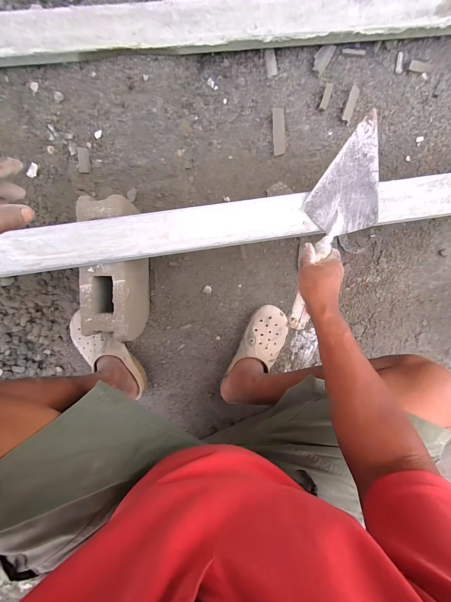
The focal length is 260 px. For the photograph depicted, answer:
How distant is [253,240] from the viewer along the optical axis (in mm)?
504

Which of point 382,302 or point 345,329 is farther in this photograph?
point 382,302

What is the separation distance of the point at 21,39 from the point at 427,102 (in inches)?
39.65

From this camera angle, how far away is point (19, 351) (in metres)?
0.73

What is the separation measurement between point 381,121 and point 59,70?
83.1 centimetres

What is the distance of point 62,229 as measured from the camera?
48.9 centimetres

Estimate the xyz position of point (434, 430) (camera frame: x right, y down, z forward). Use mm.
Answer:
(312, 193, 387)

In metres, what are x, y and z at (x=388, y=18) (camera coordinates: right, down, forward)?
(0.370, -0.641, 0.591)

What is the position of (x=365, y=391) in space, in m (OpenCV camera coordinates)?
(0.179, 0.116, 0.333)

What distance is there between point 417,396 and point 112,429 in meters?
0.48

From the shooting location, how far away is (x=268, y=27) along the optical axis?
58.5cm

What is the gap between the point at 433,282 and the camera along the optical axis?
73.0 centimetres

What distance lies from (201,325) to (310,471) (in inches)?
16.53

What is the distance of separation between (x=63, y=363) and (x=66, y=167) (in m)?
0.54

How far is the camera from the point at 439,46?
66.9 centimetres

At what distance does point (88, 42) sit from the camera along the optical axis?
584 millimetres

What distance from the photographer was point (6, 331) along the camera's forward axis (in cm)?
71.6

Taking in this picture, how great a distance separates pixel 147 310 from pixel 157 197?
30.8 centimetres

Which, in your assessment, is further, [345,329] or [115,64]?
[115,64]

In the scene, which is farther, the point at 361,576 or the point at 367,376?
the point at 367,376

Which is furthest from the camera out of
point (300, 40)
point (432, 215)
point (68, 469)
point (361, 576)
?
point (300, 40)

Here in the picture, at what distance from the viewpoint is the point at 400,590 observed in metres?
0.17

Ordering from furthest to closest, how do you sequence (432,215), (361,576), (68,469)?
1. (432,215)
2. (68,469)
3. (361,576)
